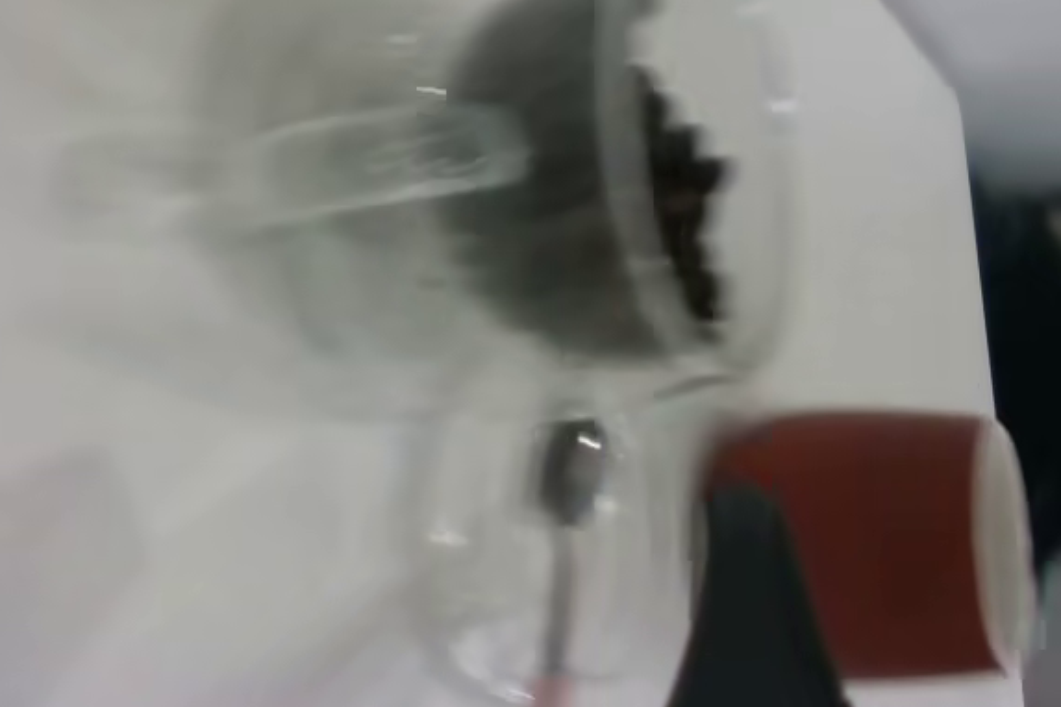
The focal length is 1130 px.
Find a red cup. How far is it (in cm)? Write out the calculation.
Location: (902, 506)
Edge pixels: (862, 413), (879, 677)
Apparent size = √((879 - 862)² + (677 - 413)²) = 265 px
Real size ≈ 8.1 cm
Distance from the camera = focal length × real size / apparent size = 1130 × 8.1 / 265 = 34.5 cm
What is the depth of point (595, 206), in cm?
18.3
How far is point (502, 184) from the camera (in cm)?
19.1
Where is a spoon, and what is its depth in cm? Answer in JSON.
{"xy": [574, 452], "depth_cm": 31.1}
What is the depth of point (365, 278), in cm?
24.3
